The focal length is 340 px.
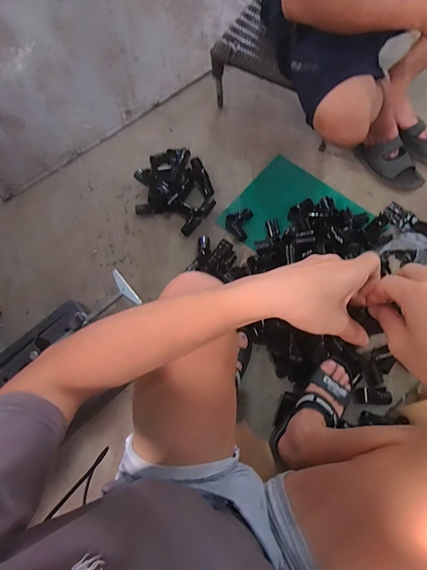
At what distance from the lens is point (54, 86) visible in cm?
113.1

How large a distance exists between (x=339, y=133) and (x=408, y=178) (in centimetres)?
41.6

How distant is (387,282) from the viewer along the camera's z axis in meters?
0.31

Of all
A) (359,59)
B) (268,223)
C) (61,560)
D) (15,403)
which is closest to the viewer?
(61,560)

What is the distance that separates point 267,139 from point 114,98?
52.6 centimetres

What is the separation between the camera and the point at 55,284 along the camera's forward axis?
2.984 ft

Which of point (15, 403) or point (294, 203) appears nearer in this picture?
point (15, 403)

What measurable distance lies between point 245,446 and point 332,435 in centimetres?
18.5

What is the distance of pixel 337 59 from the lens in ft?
2.38

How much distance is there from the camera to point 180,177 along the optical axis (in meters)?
0.98

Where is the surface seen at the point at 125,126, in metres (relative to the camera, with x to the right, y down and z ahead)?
(-0.288, -0.514, 1.090)

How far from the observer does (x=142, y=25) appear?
4.041ft

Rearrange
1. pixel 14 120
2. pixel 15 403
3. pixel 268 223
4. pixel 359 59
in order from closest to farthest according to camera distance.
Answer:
1. pixel 15 403
2. pixel 359 59
3. pixel 268 223
4. pixel 14 120

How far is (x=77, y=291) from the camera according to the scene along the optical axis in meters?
0.91

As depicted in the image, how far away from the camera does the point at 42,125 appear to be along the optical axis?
1.07m

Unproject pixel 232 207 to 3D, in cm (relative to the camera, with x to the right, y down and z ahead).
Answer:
(5.6, -22.8, 98.5)

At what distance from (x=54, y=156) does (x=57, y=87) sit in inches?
11.24

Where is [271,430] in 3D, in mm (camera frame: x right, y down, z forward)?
(135, 337, 777)

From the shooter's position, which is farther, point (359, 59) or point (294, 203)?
point (294, 203)

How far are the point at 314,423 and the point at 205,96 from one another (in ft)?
3.43

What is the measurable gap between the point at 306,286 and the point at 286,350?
51.0 centimetres

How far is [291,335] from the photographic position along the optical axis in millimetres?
786

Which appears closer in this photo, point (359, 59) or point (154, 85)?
point (359, 59)
